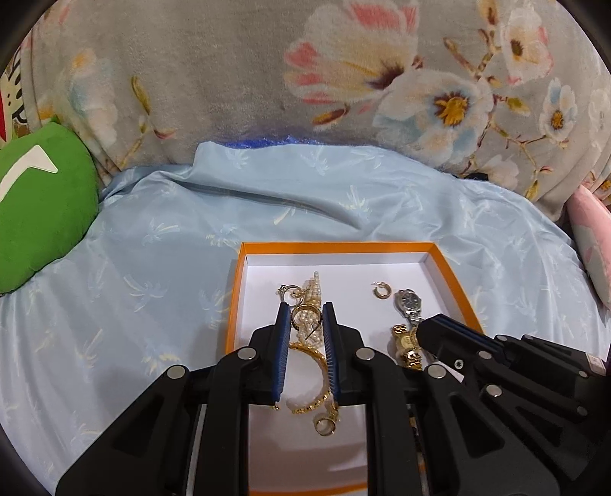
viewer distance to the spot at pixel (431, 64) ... 21.9 centimetres
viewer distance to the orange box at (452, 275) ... 20.2 centimetres
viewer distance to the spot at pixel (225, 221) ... 27.0 centimetres
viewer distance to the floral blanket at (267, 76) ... 24.9 centimetres
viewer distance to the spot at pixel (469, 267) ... 23.9 centimetres
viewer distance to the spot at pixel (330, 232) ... 27.5 centimetres
